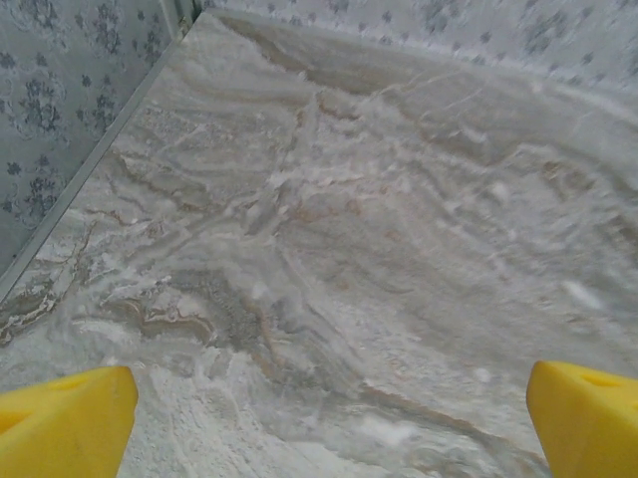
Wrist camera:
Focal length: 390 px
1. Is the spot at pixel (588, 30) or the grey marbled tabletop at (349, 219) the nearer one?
the grey marbled tabletop at (349, 219)
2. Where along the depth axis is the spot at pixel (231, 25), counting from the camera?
approx. 45.7 centimeters
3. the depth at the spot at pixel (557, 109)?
approx. 41.8 centimeters
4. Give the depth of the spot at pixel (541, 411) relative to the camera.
approx. 8.8 centimeters
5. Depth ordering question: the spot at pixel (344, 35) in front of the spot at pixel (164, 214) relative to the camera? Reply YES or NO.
NO
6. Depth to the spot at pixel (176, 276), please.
approx. 30.6 centimeters
